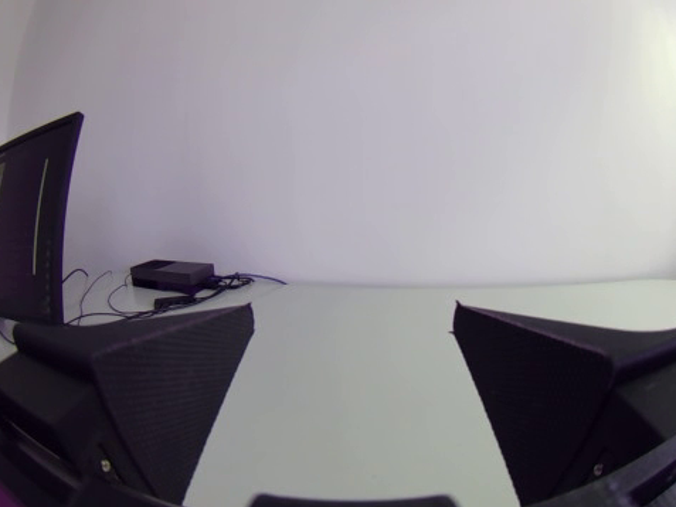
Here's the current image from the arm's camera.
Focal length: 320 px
The depth at the spot at pixel (153, 74) is 0.797 m.
The camera sees the spot at pixel (442, 99) at a depth of 0.683 m.
Looking through the camera, the spot at pixel (447, 367) is about 0.425 m away.
The camera is separated from the spot at pixel (482, 231) by 0.735 m.
The depth at the spot at pixel (520, 384) is 0.067 m.
The depth of the spot at pixel (200, 255) is 0.903 m.
distance from the spot at pixel (182, 217) to the spot at pixel (447, 367) is roughly 0.823 m
The distance from the camera to the spot at pixel (182, 217) is 0.888 m.
